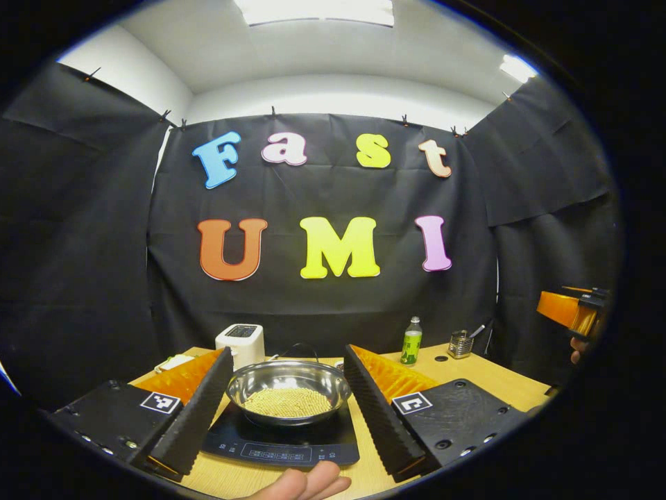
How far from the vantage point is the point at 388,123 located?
1060 millimetres

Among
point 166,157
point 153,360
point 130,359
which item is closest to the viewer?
point 130,359

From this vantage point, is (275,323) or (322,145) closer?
(275,323)

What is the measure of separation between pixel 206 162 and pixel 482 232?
145.2 centimetres

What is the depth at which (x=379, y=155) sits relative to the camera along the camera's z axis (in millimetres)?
1041

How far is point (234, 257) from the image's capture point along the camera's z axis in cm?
87.0

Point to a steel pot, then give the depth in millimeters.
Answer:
[288, 392], 419 millimeters

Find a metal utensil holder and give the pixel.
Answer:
(461,343)

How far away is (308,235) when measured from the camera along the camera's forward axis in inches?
37.16

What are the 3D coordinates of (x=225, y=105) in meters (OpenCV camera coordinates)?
(-0.705, -1.203, 1.128)

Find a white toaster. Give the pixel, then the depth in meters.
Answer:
[241, 344], 0.516 meters

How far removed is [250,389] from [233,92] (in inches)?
79.43

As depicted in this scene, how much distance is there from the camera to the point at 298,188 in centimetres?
96.6

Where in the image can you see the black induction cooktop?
(282,444)

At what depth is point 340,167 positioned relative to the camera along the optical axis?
1.002 metres

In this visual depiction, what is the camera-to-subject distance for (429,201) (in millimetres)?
982

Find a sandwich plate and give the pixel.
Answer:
(171, 362)

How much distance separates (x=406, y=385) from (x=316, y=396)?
0.449 meters

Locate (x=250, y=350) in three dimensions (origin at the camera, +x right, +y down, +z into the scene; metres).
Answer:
(-0.220, 0.320, 0.528)

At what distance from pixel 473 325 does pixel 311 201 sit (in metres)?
1.014

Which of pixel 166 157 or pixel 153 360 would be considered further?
pixel 166 157

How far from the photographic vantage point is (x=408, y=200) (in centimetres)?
97.5
